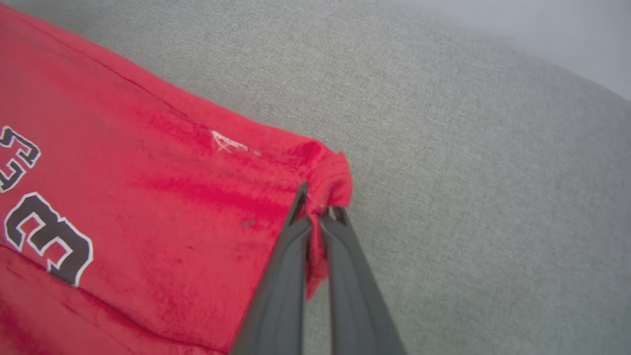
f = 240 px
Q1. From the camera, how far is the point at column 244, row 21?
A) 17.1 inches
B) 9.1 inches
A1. B

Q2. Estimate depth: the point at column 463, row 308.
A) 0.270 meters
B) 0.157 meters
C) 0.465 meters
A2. B

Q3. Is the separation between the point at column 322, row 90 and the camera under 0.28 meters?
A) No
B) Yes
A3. B

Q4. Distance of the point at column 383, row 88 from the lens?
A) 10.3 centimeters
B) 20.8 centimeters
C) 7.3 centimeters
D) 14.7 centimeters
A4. B

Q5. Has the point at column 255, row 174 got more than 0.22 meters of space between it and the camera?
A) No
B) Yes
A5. A

